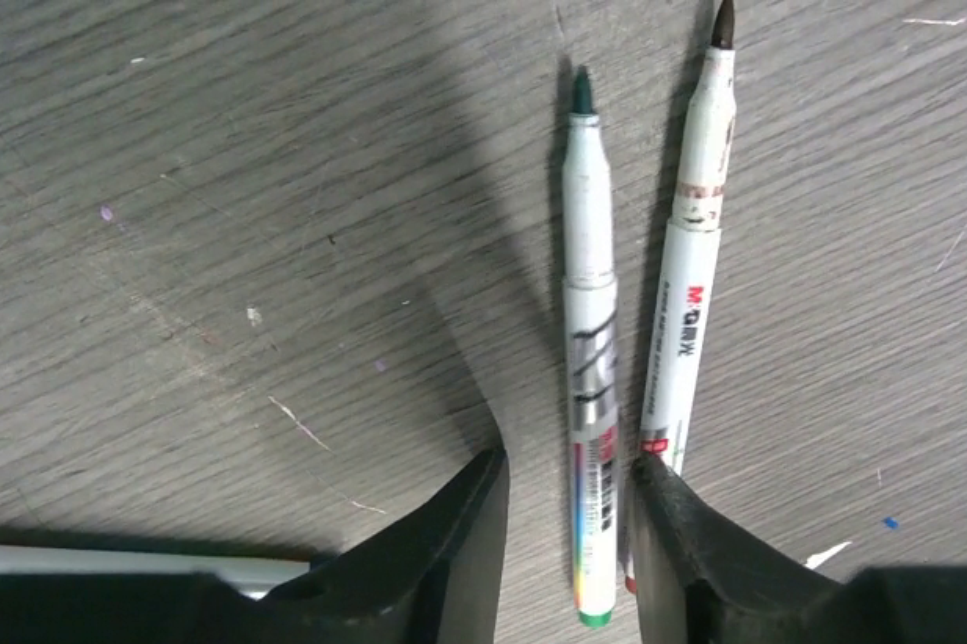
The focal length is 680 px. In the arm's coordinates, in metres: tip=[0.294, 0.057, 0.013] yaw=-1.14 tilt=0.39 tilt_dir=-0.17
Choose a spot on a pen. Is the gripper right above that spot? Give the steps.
Pen: pixel (709, 129)
Where the gripper would land: (564, 466)
Offset right in the image ≈ 0.026 m
Offset up in the image ≈ 0.071 m
Image right, in the arm's axes = (cos(yaw), sin(yaw)) = (cos(-1.14), sin(-1.14)) = (0.418, -0.909)
Image up, in the arm's axes = (-sin(yaw), cos(yaw)) = (0.909, 0.418)
Move = offset right * image right + offset up * image up = 0.026 * (0.418, -0.909) + 0.071 * (0.909, 0.418) = (0.075, 0.006) m
New position = tip + move = (0.294, 0.057) + (0.075, 0.006) = (0.369, 0.063) m
Distance to move = sqrt(0.075^2 + 0.006^2) = 0.075 m
Lined up (within 0.02 m)? 0.075 >= 0.02, so no
